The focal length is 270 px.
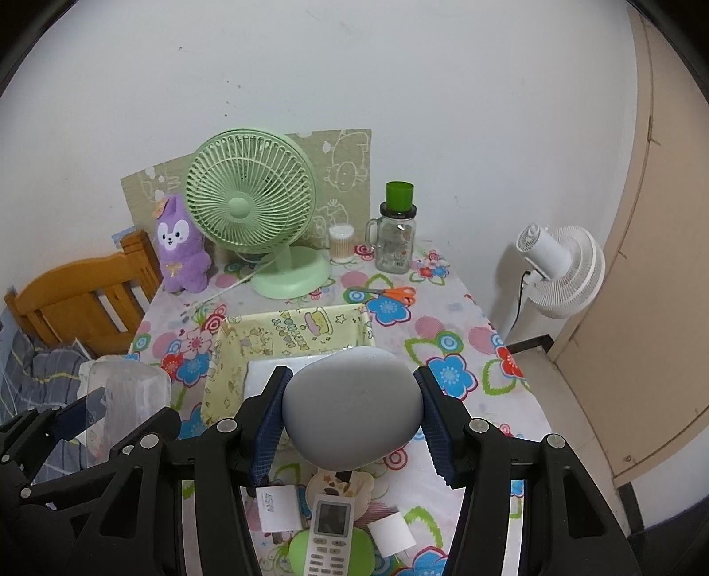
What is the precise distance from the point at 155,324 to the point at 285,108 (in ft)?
1.708

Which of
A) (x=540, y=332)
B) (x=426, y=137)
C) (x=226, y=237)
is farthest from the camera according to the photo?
(x=540, y=332)

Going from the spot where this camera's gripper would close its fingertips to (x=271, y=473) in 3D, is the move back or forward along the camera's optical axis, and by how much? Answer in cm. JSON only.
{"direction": "forward", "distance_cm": 14.7}

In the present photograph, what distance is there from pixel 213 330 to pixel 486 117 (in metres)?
0.768

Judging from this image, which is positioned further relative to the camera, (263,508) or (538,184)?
(538,184)

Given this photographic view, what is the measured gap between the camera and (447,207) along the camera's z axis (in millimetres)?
649

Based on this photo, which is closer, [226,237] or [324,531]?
[324,531]

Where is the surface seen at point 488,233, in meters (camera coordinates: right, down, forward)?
(0.404, -0.207, 0.723)

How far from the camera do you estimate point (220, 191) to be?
12.92 inches

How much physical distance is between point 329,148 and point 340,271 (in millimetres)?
271

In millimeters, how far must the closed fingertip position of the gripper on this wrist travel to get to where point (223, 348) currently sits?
251

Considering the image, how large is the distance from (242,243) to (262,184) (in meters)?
0.116

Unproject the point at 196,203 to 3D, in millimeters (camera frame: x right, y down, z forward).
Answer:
(-240, -153, 348)

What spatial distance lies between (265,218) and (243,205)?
1.56 inches

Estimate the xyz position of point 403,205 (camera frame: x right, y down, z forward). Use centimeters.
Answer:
(9.5, -18.2, 48.1)

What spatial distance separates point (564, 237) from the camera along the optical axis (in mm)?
607

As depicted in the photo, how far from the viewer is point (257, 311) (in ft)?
1.629

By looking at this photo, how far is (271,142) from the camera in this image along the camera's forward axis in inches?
12.01

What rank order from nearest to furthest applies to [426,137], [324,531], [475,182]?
[324,531]
[426,137]
[475,182]

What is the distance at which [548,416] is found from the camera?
98.2 cm

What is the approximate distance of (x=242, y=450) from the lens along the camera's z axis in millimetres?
67

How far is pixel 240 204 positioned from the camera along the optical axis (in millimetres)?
344

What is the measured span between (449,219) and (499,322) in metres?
0.578

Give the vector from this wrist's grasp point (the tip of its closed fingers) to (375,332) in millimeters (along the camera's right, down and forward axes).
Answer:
(37, 11, 324)

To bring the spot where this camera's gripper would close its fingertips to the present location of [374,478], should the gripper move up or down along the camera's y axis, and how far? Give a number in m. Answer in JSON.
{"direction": "down", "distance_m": 0.171}

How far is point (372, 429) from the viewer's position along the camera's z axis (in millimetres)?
89

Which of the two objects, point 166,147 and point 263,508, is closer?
point 263,508
